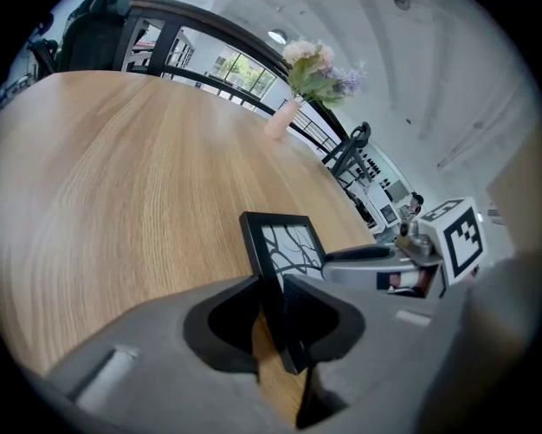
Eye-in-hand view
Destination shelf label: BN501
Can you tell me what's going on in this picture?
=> A gripper is closed around a black-framed object at a round wooden table, with a vase of flowers on the far side and a bright room behind.
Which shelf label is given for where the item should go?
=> Shelf label BN501.
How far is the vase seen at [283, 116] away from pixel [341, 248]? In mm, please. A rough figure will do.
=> The 3D distance between the vase seen at [283, 116] and pixel [341, 248] comes to 378 mm.
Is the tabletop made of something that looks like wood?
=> Yes, the tabletop has a light wood grain.
